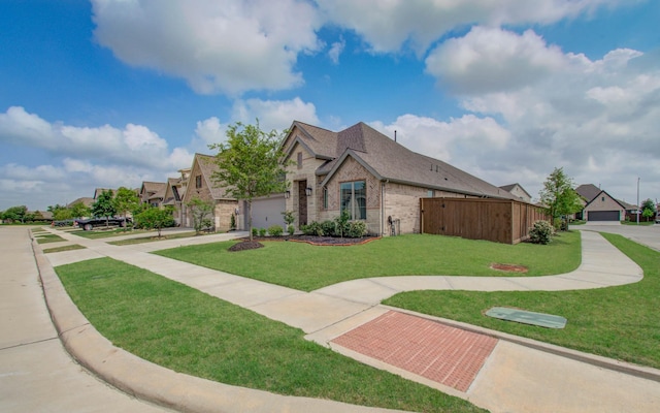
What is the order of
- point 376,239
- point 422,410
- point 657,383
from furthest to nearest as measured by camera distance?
point 376,239 > point 657,383 > point 422,410

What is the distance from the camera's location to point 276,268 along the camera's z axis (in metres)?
8.34

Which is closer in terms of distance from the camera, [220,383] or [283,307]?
[220,383]

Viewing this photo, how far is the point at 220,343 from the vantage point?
3.74m

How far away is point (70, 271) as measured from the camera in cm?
928

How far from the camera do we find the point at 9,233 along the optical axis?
33656 mm

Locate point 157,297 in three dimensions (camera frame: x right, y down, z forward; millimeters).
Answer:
(-3475, 1836, 5883)

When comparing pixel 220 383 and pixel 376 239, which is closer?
pixel 220 383

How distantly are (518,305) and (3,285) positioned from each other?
12.4 metres

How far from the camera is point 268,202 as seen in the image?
22469 mm

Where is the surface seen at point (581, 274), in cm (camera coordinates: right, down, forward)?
(662, 178, 770)

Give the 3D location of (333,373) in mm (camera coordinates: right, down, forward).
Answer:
(37, 1730, 3037)

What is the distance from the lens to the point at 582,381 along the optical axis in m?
2.98

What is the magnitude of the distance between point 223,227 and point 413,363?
82.6ft

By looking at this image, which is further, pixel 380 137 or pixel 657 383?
pixel 380 137

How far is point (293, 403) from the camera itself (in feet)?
8.41

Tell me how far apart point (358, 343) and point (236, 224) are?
24.1 meters

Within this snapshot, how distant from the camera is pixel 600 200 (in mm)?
58062

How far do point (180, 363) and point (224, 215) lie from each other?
24461 mm

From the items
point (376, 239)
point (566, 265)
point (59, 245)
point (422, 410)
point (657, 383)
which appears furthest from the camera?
point (59, 245)

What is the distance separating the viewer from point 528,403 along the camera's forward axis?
265 centimetres

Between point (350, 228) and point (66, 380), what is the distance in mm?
12488

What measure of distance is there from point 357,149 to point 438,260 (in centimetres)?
1033
